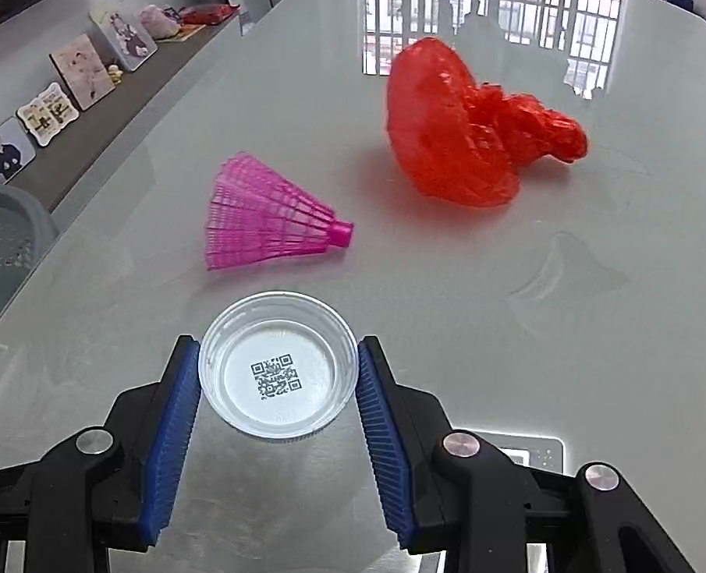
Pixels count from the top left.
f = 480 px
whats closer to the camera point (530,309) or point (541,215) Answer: point (530,309)
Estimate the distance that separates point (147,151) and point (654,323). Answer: roughly 34.7 centimeters
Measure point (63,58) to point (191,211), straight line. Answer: roughly 114.1 centimeters
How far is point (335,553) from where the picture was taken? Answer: roughly 15.1 centimeters
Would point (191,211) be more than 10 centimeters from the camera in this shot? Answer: yes
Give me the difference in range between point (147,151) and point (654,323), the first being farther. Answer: roughly 9.8 centimeters
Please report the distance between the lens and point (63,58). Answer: roughly 100.6 centimeters
